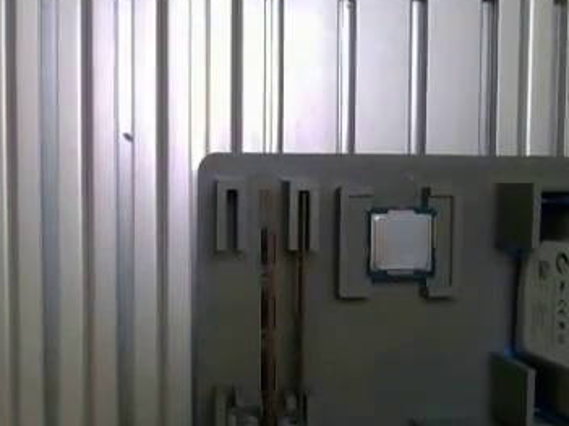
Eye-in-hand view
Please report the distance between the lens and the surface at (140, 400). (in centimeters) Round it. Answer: 34
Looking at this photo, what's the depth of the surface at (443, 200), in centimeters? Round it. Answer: 34
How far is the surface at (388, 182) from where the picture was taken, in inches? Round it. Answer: 14
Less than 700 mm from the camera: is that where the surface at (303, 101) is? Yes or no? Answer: Yes.
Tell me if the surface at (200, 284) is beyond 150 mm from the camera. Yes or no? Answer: Yes.
